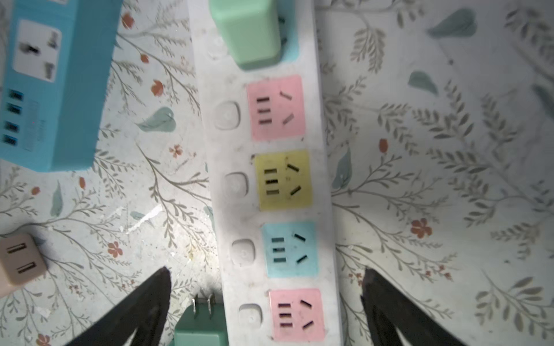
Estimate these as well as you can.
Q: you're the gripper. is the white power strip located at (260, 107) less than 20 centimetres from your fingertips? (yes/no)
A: Yes.
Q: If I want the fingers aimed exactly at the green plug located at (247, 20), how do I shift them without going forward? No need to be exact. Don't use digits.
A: One centimetre to the left / ten centimetres up.
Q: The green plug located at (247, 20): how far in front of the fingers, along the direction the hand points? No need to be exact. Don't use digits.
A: Three centimetres.
